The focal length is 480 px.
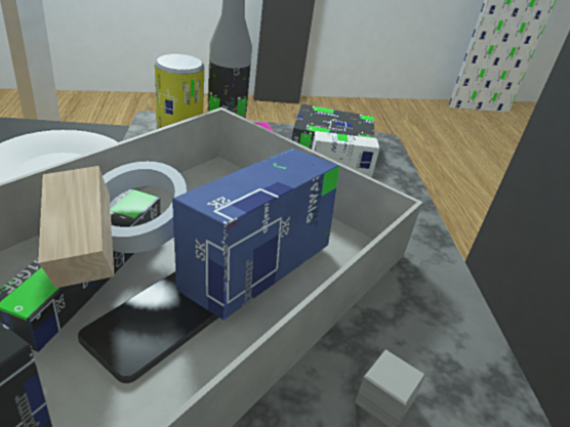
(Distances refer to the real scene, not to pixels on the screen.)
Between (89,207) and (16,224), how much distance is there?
0.459ft

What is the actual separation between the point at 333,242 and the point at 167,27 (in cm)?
243.7

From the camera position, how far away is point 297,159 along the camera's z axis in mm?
500

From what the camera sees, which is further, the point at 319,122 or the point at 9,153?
the point at 319,122

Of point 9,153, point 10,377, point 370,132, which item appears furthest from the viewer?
point 370,132

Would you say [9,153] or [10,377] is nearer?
[10,377]

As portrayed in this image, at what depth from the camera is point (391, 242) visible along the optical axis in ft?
1.611

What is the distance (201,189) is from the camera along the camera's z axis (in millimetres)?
425

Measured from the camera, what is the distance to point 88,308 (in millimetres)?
435

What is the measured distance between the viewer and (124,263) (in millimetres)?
487

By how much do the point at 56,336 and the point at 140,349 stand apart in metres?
0.075

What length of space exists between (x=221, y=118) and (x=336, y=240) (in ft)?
0.772

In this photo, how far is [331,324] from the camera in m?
0.454

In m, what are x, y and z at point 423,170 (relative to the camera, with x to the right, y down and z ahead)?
(0.704, -0.218, 2.462)

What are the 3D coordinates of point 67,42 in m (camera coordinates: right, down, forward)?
(-1.162, -0.914, 2.568)

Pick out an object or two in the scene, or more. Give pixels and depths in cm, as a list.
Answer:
- box (251, 228): 40.9 cm
- phone (145, 330): 41.4 cm
- bottle (231, 50): 65.7 cm
- block (390, 389): 36.7 cm

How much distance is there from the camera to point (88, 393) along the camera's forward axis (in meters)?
0.368

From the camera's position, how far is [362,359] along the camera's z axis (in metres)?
0.432
